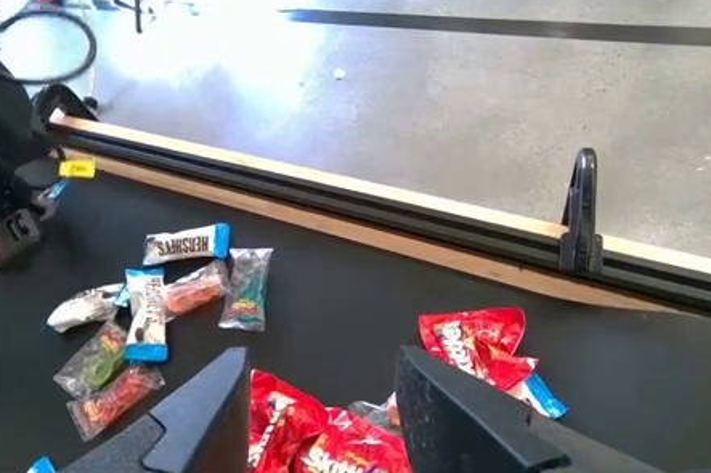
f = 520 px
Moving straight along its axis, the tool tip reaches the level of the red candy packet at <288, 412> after 20.4 centimeters.
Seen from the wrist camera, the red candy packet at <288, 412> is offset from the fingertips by 0.6 centimeters left.
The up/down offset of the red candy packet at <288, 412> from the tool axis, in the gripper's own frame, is 15.4 centimeters down.
